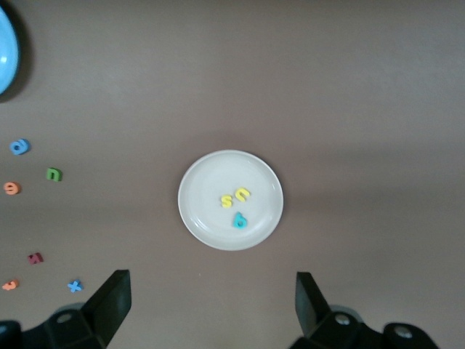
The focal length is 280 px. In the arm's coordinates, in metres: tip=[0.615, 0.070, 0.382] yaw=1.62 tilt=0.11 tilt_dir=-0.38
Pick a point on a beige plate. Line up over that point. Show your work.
Beige plate: at (200, 218)
Where the gripper would land: (235, 164)
Offset right in the picture ~ -0.072 m
Offset up in the picture ~ -0.108 m
Picture right, in the arm's axes = (cos(yaw), sin(yaw)) = (cos(1.62), sin(1.62)) = (-0.049, 0.999)
Picture up, in the arm's axes = (-sin(yaw), cos(yaw)) = (-0.999, -0.049)
Move = offset right * picture right + offset up * picture up = -0.072 * (-0.049, 0.999) + (-0.108) * (-0.999, -0.049) = (0.111, -0.067) m
Goal = tip + move = (0.615, 0.070) + (0.111, -0.067) = (0.726, 0.003) m
Length of the move = sqrt(0.111**2 + (-0.067)**2) = 0.130 m
Lined up before moving (within 0.02 m)? 0.130 >= 0.02, so no
